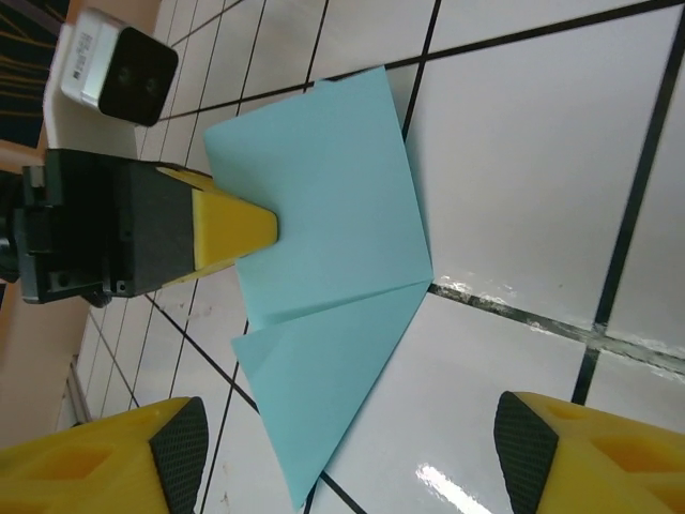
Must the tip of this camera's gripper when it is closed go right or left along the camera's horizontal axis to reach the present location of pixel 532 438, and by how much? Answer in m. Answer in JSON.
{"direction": "right", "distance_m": 0.032}

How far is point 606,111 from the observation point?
12.9 centimetres

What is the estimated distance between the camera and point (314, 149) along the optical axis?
194mm

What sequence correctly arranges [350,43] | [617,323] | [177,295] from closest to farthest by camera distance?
[617,323] → [350,43] → [177,295]

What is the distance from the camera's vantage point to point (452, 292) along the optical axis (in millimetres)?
162

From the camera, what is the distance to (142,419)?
7.9cm

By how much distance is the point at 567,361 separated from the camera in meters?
0.13

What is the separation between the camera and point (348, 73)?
23.7cm

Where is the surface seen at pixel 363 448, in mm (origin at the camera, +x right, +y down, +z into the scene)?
(9, 81, 183)

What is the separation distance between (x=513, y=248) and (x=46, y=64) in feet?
2.43

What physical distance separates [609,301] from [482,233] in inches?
1.91

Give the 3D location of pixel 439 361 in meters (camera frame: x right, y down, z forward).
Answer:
(0.037, 0.038, 0.161)

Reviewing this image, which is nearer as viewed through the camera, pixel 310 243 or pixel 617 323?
pixel 617 323

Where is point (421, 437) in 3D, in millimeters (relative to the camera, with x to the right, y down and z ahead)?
(30, 67, 162)

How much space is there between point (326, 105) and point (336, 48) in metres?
0.08

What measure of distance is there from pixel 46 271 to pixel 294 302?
0.357 ft

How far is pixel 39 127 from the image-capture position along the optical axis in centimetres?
62.4

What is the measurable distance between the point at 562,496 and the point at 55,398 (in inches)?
33.74

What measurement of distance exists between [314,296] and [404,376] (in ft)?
0.18

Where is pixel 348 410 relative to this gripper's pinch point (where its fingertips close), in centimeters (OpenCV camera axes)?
(0.1, 3.2, 9.6)

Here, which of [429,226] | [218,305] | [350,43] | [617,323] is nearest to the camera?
[617,323]

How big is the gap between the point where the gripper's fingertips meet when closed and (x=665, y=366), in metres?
0.08

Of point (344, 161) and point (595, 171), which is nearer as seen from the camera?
point (595, 171)

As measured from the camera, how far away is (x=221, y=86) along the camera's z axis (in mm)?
387

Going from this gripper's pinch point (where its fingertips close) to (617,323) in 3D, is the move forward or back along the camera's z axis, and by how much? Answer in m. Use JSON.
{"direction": "forward", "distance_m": 0.025}

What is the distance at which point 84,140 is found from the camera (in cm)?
19.7

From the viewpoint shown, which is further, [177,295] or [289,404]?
[177,295]
